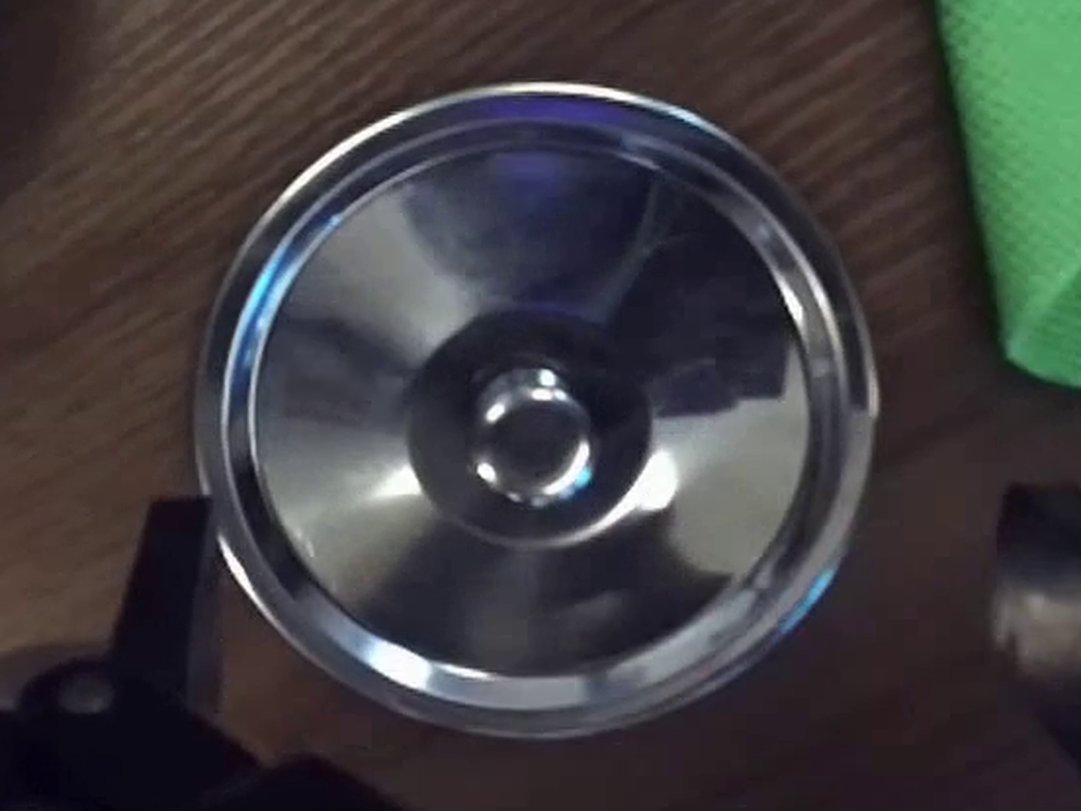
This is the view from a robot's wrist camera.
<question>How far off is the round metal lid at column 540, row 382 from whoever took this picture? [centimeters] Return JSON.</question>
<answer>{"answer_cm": 20.5}</answer>
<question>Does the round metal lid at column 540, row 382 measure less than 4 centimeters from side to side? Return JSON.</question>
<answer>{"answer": false}</answer>
